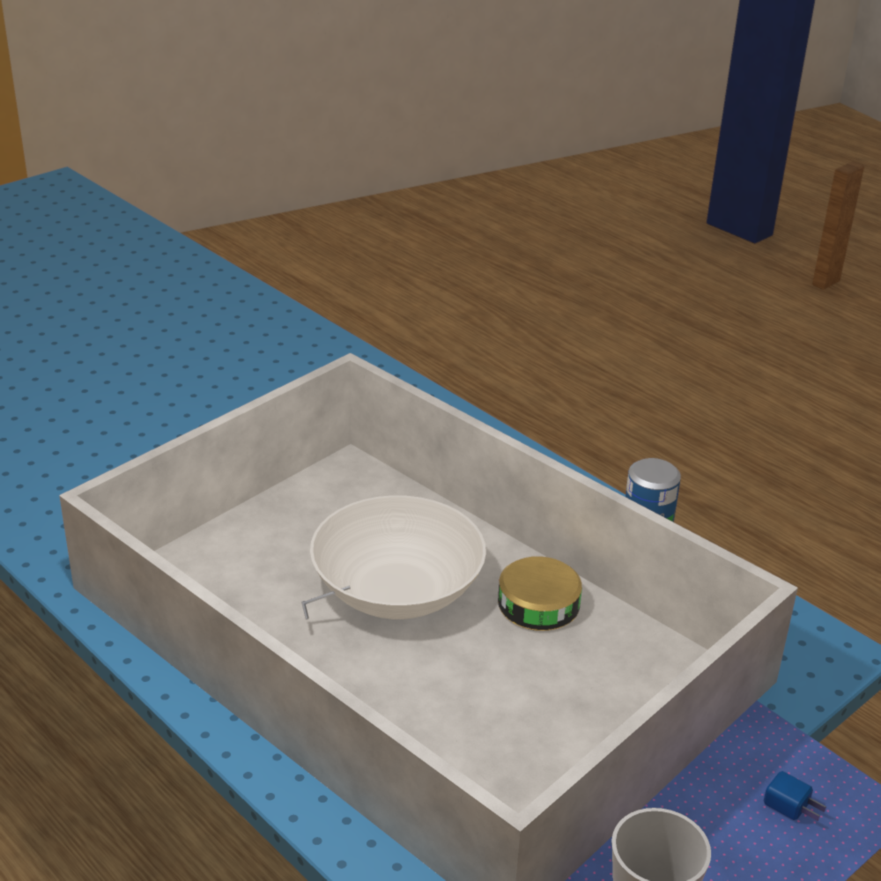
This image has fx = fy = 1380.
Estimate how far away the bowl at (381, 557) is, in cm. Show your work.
True span: about 17.8 cm
Opposite edges: (311, 557), (484, 557)
Span in pixels = 484 - 311 = 173 px
Distance = focal length * true span / span in pixels = 1380 * 17.8 / 173 = 142.0 cm
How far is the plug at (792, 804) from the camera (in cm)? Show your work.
True span: about 3.3 cm
Opposite edges: (786, 816), (804, 783)
Span in pixels = sqrt((804 - 786)^2 + (816 - 783)^2) = 38 px
Distance = focal length * true span / span in pixels = 1380 * 3.3 / 38 = 119.8 cm
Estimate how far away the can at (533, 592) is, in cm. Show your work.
True span: about 8.3 cm
Opposite edges: (499, 590), (581, 596)
Span in pixels = sqrt((581 - 499)^2 + (596 - 590)^2) = 82 px
Distance = focal length * true span / span in pixels = 1380 * 8.3 / 82 = 139.7 cm
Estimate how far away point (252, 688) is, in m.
1.250
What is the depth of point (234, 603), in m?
1.422
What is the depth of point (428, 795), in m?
1.111
